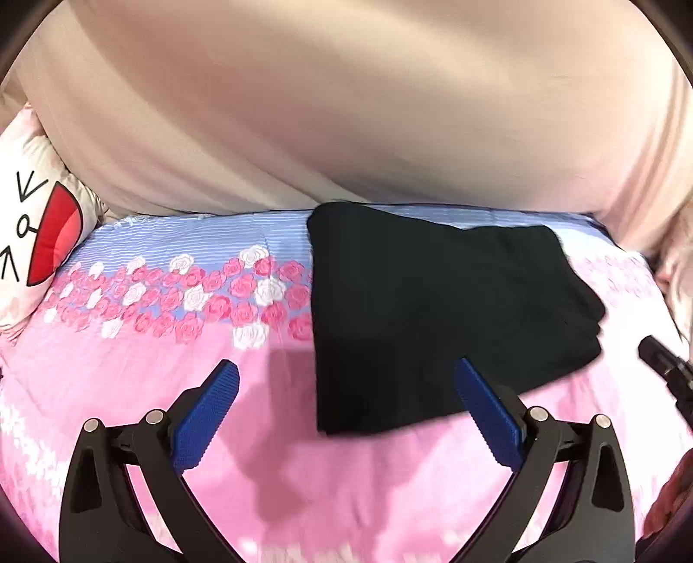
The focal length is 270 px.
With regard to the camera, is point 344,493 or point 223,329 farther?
point 223,329

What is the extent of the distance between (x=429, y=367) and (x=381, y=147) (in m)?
0.207

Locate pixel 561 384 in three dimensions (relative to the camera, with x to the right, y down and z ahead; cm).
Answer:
(21.1, 10.0, 18.3)

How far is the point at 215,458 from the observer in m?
0.149

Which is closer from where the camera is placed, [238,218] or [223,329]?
[223,329]

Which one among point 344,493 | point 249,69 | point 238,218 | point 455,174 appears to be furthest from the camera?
point 238,218

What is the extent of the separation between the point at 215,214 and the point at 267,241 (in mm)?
118

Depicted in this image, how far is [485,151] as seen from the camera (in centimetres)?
22.5

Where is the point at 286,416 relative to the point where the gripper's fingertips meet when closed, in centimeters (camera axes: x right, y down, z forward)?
(-4.4, 6.6, 4.9)

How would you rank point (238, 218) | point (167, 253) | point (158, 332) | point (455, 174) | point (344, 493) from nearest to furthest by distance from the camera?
point (344, 493) < point (158, 332) < point (455, 174) < point (167, 253) < point (238, 218)

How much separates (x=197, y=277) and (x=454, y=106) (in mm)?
326

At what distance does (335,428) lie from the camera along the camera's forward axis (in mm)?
162

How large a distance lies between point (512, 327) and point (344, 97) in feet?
0.823

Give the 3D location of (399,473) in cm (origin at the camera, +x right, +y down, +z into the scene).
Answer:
(3.8, 13.3, 14.9)

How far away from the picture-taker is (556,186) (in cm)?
26.0

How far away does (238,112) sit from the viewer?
20.9cm

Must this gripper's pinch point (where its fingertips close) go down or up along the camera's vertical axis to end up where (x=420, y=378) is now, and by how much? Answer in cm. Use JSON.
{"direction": "down", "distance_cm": 3.6}

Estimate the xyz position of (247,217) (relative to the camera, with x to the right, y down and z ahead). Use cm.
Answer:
(-14.2, -9.4, 36.3)

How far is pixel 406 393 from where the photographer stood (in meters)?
0.175

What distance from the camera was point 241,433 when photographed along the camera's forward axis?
16.7 cm

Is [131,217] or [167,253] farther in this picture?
[131,217]

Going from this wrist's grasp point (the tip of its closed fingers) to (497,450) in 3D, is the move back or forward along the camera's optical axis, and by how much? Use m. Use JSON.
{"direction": "back", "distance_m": 0.065}

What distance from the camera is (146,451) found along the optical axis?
0.046 meters

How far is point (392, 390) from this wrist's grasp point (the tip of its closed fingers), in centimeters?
6.9

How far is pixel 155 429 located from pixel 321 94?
246 millimetres

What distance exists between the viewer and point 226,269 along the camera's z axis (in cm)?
29.3

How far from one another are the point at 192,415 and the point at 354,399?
0.401 feet
